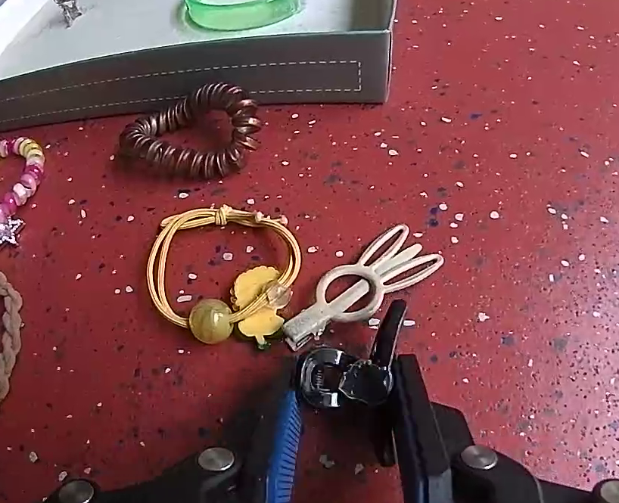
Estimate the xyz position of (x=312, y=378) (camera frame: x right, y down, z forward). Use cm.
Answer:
(0.0, 3.2, 11.5)

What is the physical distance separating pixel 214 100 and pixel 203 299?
0.262ft

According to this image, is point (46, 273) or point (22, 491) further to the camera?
point (46, 273)

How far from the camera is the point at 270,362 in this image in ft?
0.448

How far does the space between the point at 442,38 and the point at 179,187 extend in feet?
0.489

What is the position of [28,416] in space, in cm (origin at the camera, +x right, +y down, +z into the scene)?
(-9.9, 5.7, 13.4)

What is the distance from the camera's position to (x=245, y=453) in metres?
0.083

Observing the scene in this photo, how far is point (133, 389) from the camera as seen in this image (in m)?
0.136

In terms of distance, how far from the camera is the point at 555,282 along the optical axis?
0.455ft

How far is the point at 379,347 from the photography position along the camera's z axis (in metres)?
0.119

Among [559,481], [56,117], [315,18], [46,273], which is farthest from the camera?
[315,18]

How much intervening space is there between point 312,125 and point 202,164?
0.048m

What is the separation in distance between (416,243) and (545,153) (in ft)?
0.237

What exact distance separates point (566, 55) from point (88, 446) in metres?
0.273

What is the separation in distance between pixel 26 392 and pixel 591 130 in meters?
0.249

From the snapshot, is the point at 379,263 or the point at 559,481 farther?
the point at 379,263

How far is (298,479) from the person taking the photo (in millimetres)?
117

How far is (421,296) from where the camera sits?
0.142 m

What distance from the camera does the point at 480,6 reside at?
9.06 inches

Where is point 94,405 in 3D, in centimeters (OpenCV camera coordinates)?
(-7.1, 5.0, 13.4)

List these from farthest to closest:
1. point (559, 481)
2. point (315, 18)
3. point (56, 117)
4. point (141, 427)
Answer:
point (315, 18) > point (56, 117) > point (141, 427) > point (559, 481)

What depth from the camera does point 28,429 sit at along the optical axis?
131mm
